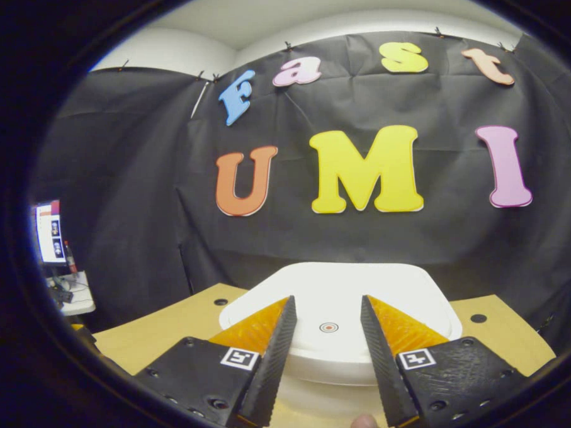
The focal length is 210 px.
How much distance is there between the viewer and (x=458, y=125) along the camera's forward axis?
0.38m

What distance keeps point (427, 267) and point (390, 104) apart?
0.60 meters

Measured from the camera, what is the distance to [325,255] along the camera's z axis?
62.8 centimetres

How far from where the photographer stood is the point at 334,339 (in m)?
0.11

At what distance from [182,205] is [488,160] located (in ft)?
4.15

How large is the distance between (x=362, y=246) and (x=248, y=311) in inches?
19.29

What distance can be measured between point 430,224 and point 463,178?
0.611ft

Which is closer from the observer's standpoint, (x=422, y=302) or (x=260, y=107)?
(x=422, y=302)

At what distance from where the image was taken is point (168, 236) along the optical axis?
0.91 m

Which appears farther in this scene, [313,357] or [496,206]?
[496,206]

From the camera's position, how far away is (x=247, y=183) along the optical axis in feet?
2.53

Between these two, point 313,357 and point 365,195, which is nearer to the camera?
point 313,357

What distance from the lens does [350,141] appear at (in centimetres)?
56.6

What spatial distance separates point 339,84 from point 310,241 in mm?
660

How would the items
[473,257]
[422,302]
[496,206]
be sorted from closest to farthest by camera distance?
[422,302], [496,206], [473,257]

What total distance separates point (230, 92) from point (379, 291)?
116.9 centimetres

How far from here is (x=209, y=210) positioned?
2.864 ft

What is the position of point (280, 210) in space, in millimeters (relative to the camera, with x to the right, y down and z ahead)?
(-18, -14, 700)

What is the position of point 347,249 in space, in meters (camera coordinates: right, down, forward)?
(0.191, 0.126, 0.594)

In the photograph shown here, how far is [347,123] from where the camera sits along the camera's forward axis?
1.863ft

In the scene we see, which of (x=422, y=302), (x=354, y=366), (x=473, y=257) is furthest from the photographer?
(x=473, y=257)

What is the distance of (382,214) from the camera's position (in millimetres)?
534

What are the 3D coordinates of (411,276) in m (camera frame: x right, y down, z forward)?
(0.148, 0.087, 0.197)
